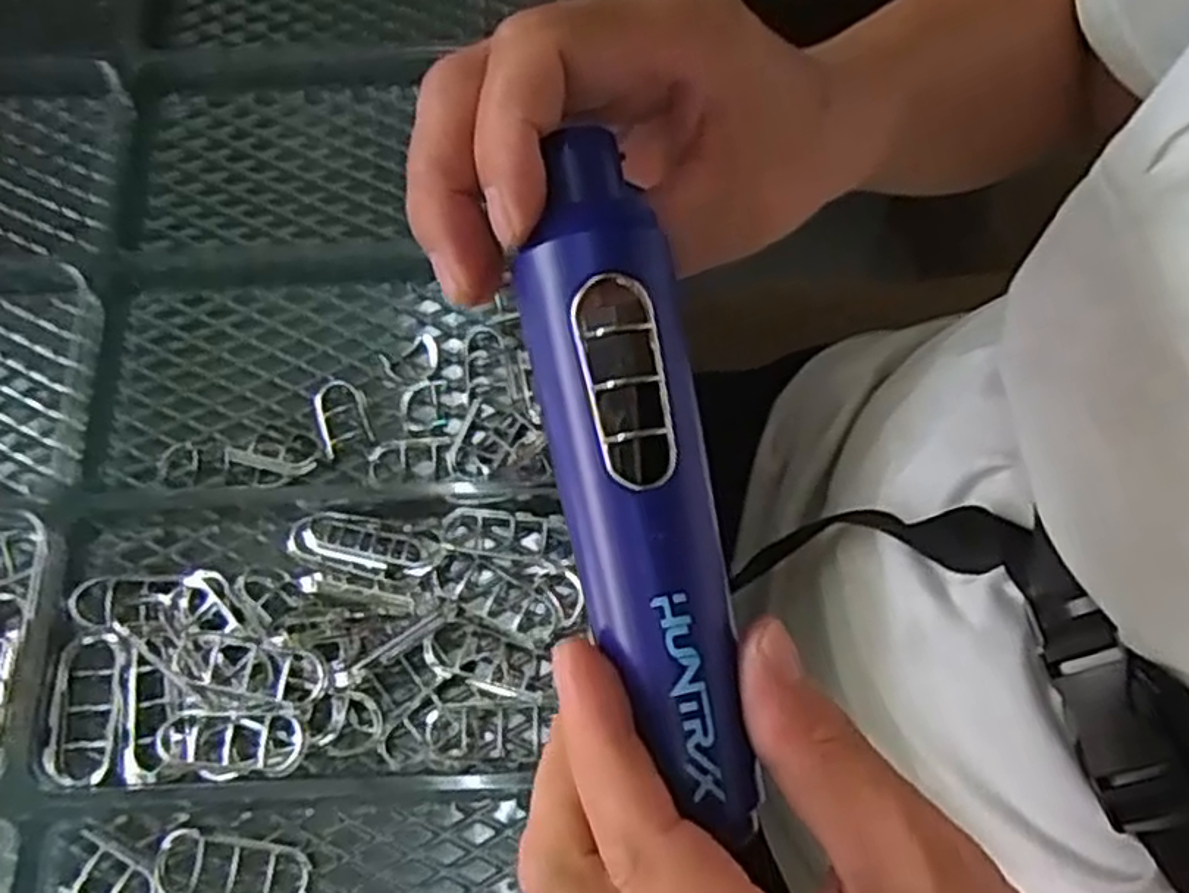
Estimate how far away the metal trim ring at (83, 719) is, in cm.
34.4
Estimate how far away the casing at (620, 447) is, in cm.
23.2
